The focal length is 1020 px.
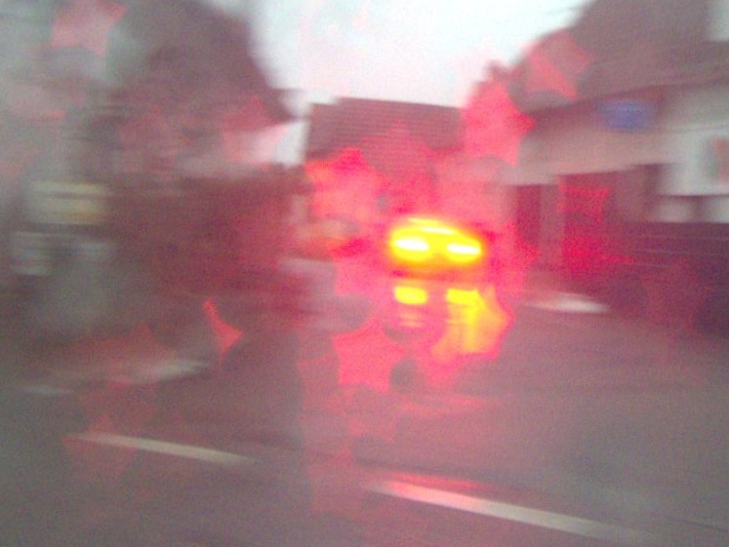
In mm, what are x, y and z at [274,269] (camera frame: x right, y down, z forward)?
(-1235, -65, 14391)

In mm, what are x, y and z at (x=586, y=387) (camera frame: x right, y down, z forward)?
(2131, 1053, 9664)

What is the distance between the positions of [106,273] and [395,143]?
3453 cm

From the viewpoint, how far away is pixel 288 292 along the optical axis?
14.7 m

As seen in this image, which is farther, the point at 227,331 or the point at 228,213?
the point at 228,213

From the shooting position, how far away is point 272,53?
1503 centimetres

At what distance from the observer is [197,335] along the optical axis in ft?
42.4

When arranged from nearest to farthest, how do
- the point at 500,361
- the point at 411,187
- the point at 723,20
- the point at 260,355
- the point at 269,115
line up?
1. the point at 500,361
2. the point at 260,355
3. the point at 269,115
4. the point at 723,20
5. the point at 411,187

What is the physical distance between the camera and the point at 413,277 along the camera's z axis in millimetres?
23170

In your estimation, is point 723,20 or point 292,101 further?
point 723,20

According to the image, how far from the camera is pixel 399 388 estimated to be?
32.2ft

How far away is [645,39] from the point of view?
76.1ft

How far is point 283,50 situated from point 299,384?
642cm

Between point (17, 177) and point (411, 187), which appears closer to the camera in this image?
point (17, 177)

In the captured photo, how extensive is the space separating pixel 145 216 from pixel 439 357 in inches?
173

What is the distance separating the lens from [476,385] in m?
9.76

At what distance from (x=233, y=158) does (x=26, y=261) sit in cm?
641

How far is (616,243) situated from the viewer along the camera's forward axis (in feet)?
50.1

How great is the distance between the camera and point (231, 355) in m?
12.0

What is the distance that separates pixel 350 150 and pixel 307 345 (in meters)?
33.7

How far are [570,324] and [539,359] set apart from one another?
3.23 meters

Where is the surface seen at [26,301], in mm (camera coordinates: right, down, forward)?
(-3954, 305, 12348)

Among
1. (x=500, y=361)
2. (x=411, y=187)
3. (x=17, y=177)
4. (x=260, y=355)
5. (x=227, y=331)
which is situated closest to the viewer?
(x=500, y=361)
